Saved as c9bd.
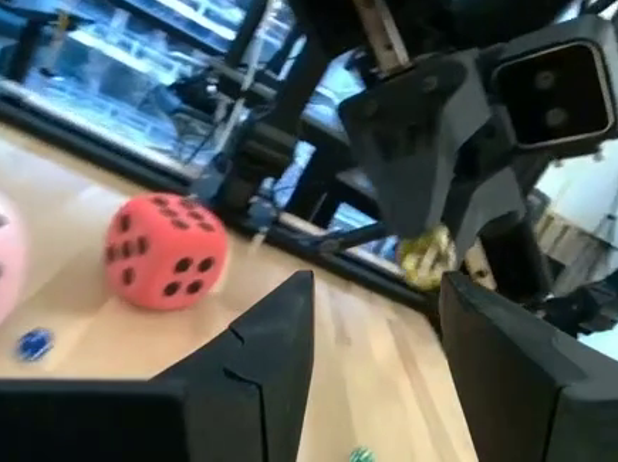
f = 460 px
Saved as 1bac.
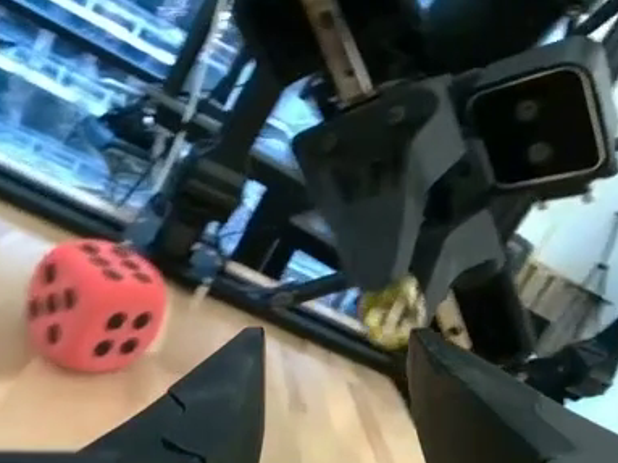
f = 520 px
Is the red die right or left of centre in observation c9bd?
left
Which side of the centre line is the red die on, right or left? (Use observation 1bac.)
left
